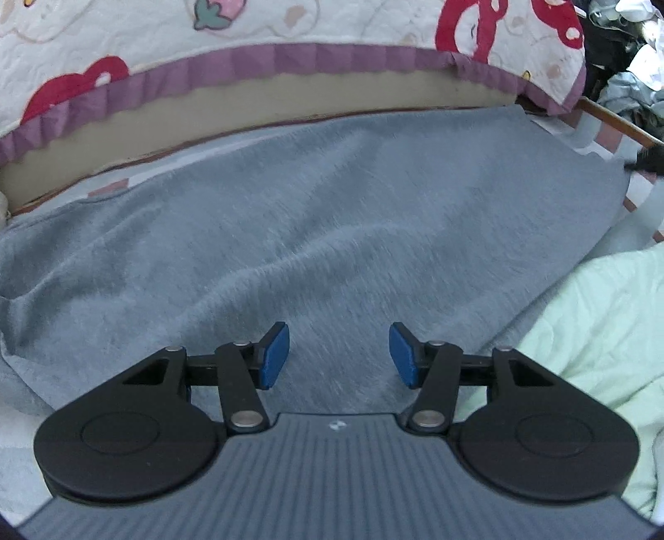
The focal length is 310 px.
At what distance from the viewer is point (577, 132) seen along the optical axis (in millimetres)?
580

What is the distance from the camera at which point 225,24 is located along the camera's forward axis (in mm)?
292

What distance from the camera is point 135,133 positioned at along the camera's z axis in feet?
1.122

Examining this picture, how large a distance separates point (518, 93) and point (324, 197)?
64.7cm

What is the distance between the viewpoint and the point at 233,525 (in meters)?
0.035

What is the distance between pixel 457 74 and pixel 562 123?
399 mm

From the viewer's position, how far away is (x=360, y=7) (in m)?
0.348

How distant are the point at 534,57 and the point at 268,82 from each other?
2.025 ft

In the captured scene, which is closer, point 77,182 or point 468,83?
point 77,182

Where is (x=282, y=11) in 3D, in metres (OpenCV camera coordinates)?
(-0.071, -0.342, 0.311)

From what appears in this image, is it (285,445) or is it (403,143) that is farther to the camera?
(403,143)

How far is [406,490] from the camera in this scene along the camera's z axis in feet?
0.140

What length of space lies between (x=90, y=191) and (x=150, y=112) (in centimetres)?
14.6

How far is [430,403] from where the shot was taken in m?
0.070

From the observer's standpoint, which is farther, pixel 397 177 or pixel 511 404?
pixel 397 177

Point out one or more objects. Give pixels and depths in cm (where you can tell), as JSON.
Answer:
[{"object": "mattress", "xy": [290, 99], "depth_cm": 41.7}, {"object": "white quilt", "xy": [124, 29]}, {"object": "pale green cloth", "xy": [601, 332]}, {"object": "grey garment", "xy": [332, 216]}]

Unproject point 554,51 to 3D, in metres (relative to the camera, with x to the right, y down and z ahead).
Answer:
(0.510, -0.498, 0.458)

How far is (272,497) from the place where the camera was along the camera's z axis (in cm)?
4.1
